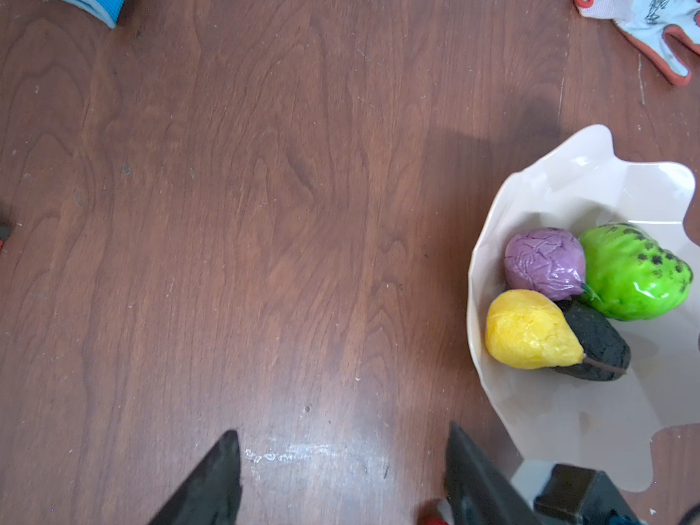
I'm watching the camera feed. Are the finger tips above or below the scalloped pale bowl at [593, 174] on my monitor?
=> below
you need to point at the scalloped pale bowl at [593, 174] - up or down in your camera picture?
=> up
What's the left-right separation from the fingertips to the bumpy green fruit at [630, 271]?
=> right by 21.1 centimeters
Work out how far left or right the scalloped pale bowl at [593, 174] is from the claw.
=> right by 21.6 centimeters
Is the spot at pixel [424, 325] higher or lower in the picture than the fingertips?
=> higher
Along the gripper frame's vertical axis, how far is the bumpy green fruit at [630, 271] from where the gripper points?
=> down by 3.4 centimeters
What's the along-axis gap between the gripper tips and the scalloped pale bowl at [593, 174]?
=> approximately 22.2 centimeters
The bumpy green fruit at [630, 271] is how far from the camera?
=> approximately 24.3 centimeters
